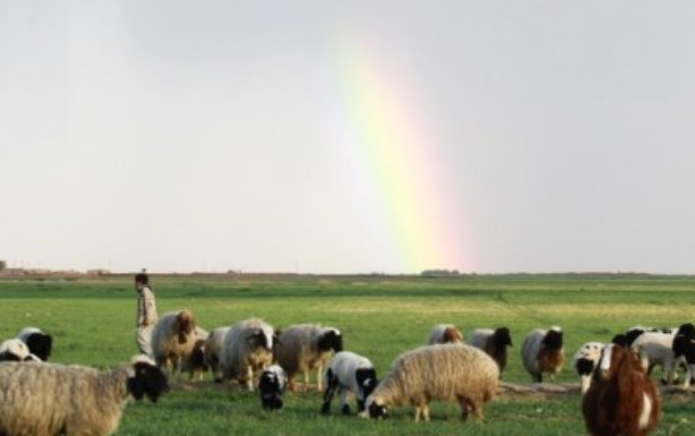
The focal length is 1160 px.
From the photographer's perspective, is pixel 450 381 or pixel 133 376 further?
pixel 450 381

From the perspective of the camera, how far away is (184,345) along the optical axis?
2691 centimetres

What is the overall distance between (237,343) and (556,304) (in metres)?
56.9

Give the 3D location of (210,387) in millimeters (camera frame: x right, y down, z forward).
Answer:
(-2894, 3603, 24753)

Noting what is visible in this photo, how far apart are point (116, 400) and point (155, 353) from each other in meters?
12.9

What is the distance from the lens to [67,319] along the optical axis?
54.8 m

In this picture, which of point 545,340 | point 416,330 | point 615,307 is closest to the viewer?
point 545,340

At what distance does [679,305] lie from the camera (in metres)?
76.0

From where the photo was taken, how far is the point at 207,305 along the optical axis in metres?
71.3

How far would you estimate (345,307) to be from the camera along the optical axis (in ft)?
235

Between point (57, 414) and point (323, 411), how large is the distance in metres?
7.11

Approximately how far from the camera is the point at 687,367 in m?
23.7

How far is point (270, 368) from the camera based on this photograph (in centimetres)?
2132

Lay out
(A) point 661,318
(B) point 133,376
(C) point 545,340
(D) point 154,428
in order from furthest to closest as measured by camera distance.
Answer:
(A) point 661,318 > (C) point 545,340 > (D) point 154,428 > (B) point 133,376

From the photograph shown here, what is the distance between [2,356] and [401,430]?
813 cm

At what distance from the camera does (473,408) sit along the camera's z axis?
19441 millimetres

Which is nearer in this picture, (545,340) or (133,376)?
(133,376)

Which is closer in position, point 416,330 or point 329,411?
point 329,411

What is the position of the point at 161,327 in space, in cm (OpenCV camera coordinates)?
(-429, 254, 2708)

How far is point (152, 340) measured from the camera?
27.3 metres

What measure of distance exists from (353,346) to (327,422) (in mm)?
19530

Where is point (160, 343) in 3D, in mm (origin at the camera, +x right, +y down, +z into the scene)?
(-4308, 2895, 26937)

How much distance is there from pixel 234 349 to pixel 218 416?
17.0 feet
